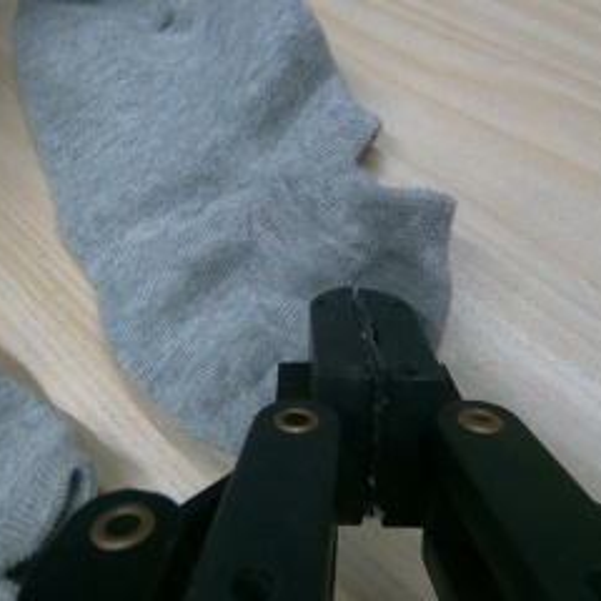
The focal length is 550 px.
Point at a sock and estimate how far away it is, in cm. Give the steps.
Position in the image: (204, 128)
Edge pixels: (75, 254), (353, 103)
Span in the image = √((353 − 75)² + (254 − 103)²) = 316 px
Real span ≈ 7.3 cm
Depth = focal length × real span ÷ span in the image = 550 × 7.3 ÷ 316 = 12.7 cm
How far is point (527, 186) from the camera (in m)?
0.13
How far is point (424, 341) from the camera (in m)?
0.08
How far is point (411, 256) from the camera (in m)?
0.09
